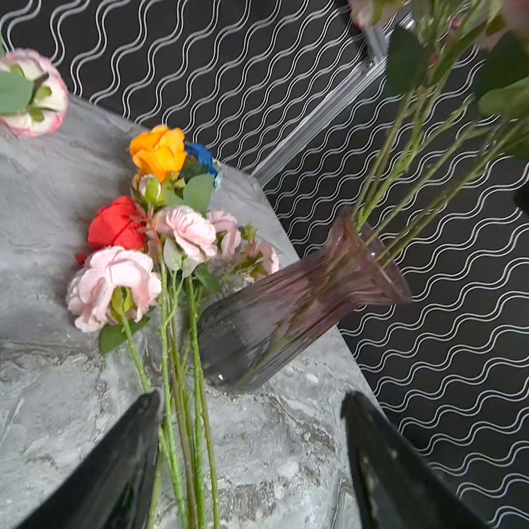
Which side of the frame must the red bloom seen at (117, 223) be shifted toward so it is in line with the gripper?

Right.

Determine whether the pale pink bloom seen at (176, 221) must be displaced right or left in the image frame to align with the gripper.

Right.

Looking at the frame, which way is the ribbed smoky-pink vase from the red bloom seen at (117, 223), up or down?

Down.

left or right: which way does the ribbed smoky-pink vase go to reach the red bloom seen at (117, 223)?

Left.

Considering only the vertical axis of the image, is the pale pink bloom seen at (176, 221) down or up from the ribbed smoky-pink vase?

Up.

